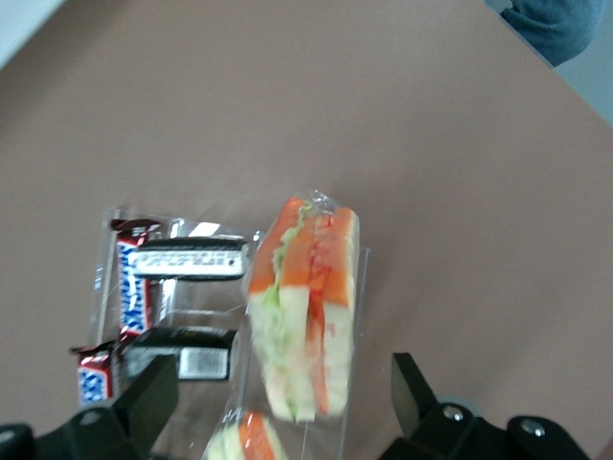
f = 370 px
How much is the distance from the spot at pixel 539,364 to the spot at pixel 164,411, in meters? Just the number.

0.446

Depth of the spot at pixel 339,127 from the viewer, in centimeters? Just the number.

40.9

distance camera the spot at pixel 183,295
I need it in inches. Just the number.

15.3

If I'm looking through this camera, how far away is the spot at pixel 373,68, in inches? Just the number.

16.2

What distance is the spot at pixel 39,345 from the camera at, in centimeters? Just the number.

38.5

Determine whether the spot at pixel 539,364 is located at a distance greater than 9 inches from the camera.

Yes

